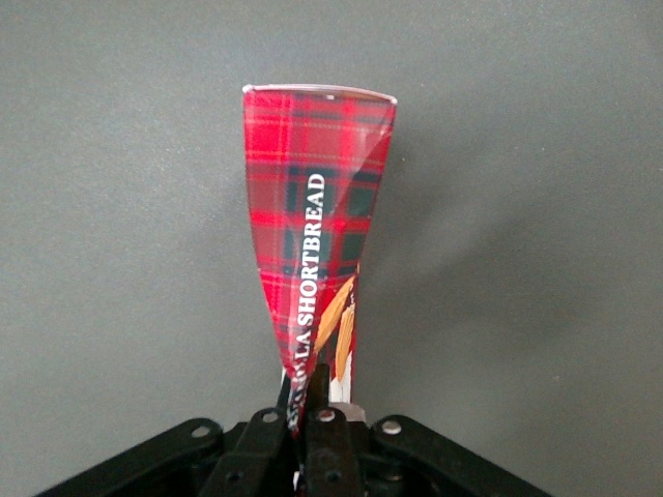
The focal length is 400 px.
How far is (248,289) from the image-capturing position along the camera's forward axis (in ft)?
0.729

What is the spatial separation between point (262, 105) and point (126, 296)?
162mm

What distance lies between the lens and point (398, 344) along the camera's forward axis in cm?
23.1

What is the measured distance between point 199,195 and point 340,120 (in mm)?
128

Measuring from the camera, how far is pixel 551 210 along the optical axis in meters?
0.216

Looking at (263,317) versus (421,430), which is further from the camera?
(263,317)

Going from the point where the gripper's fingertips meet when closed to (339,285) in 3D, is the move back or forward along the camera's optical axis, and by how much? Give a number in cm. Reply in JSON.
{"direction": "back", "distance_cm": 4.7}

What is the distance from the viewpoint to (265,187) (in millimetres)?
112

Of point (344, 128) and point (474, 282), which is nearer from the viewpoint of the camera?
point (344, 128)

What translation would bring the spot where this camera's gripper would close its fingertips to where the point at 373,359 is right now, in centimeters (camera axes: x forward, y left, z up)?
(6.8, -3.5, -0.9)

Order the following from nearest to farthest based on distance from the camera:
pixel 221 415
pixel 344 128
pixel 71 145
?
1. pixel 344 128
2. pixel 71 145
3. pixel 221 415

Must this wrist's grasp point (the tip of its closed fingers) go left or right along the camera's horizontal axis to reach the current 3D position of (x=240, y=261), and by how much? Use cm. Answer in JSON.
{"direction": "left", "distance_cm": 3.9}

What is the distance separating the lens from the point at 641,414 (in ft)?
0.798

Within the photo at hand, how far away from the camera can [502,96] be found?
203 mm

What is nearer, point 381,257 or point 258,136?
point 258,136

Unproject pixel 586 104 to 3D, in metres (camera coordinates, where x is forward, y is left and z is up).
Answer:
(0.205, -0.129, 0.077)

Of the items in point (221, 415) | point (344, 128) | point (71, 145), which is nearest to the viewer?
point (344, 128)

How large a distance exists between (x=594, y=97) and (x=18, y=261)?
1.037 ft

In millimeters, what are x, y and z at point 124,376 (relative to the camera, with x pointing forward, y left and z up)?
(232, 122, -71)

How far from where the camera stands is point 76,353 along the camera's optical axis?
0.228m

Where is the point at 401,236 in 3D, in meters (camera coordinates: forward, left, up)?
(0.217, -0.036, 0.009)

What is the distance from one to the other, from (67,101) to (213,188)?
83mm

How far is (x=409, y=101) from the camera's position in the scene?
7.99 inches

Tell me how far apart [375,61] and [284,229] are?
12.9 cm

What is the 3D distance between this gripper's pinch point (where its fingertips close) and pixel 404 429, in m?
0.064

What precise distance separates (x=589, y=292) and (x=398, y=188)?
0.411 ft

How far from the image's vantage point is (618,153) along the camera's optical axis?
21.0 cm
